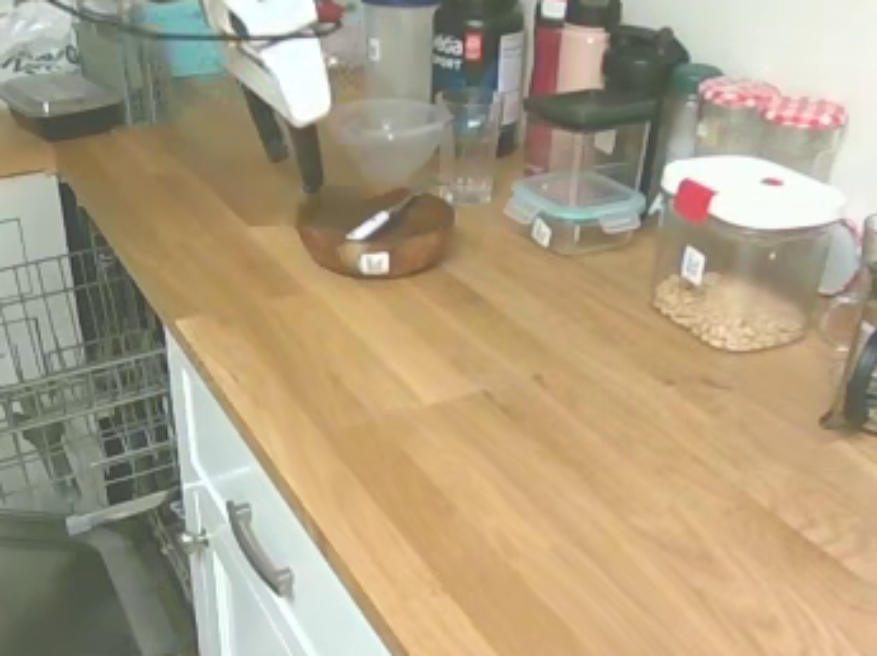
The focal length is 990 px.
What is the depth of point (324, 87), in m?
0.869
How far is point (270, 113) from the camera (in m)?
1.012
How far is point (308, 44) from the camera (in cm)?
85.0
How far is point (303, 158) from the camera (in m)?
0.947
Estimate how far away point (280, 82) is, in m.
0.851
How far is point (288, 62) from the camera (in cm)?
84.6
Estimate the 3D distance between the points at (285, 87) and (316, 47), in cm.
4.4
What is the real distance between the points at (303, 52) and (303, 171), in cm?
13.7
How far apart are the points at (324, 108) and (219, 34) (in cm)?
17.5
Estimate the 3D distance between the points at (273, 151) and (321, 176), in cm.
9.0
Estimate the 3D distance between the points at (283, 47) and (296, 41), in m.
0.012
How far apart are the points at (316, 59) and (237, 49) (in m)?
0.124
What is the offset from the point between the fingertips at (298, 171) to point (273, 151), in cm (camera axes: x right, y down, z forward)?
-2.8, -2.5, 2.1
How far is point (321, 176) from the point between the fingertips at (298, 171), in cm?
5.0
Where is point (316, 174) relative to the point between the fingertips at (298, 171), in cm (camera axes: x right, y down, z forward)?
2.0, 1.1, -4.7
